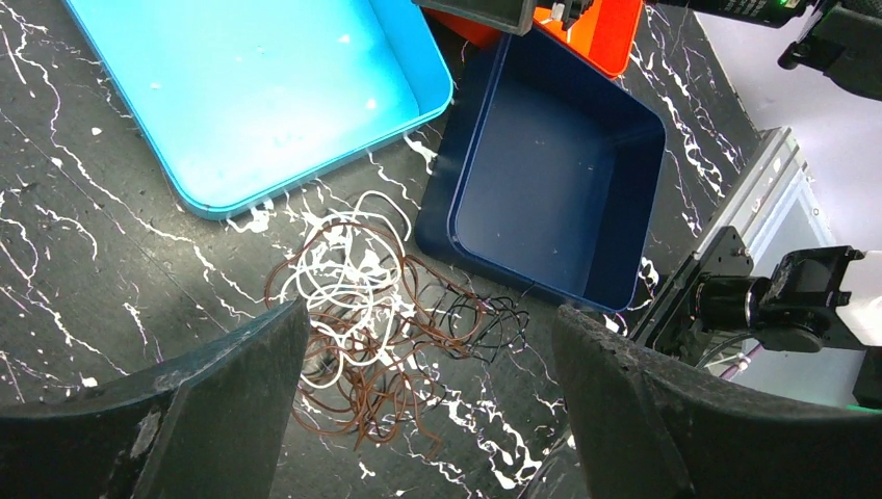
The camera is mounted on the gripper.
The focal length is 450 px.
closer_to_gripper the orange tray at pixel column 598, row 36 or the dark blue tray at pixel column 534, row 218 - The dark blue tray
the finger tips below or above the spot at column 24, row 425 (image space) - Above
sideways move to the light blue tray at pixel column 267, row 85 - Left by 11.0 centimeters
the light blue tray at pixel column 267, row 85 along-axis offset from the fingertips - 19.9 centimeters
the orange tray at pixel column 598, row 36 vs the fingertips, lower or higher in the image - Higher
